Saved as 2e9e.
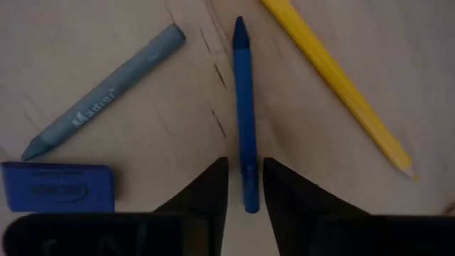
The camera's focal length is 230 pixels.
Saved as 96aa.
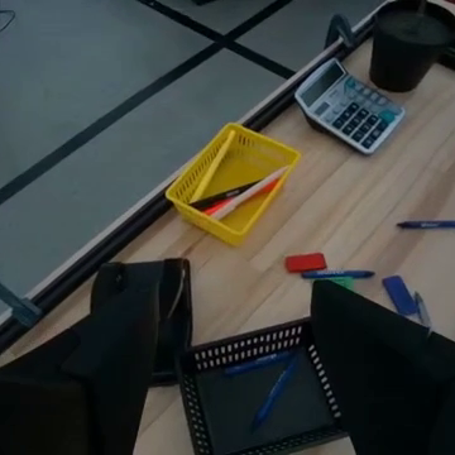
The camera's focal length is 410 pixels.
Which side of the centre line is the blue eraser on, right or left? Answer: right
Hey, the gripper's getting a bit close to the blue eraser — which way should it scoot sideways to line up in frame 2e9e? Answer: left
